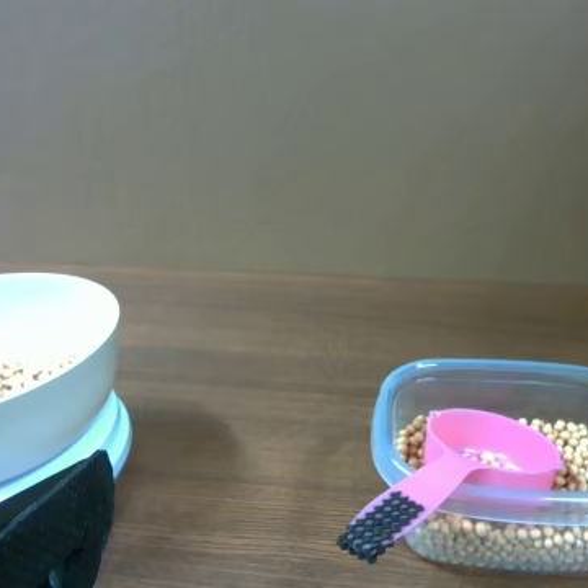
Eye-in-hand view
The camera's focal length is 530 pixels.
distance from fingertips to the white bowl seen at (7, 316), in inches? A rough figure will do. Leave out the unit.
Answer: 15
How far laterally do the gripper fingers have to travel to be aligned with the pink spoon, in inches? A rough figure will do.
Answer: right 2
Would the pink spoon remain out ahead of the end effector after it moves 20 inches forward? (yes/no)
Answer: No.
